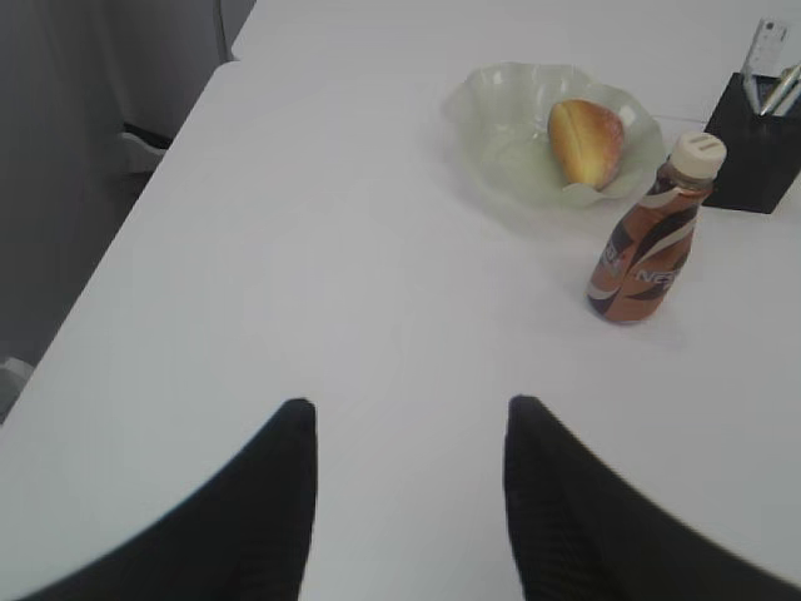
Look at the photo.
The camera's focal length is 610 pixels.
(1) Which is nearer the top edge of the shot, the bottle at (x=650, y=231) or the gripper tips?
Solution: the bottle at (x=650, y=231)
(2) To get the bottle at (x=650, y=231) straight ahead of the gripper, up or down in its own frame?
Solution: down
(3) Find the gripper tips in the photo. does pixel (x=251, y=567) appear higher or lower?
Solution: lower
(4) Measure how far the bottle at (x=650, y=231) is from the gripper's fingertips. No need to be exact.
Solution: 0.37 m
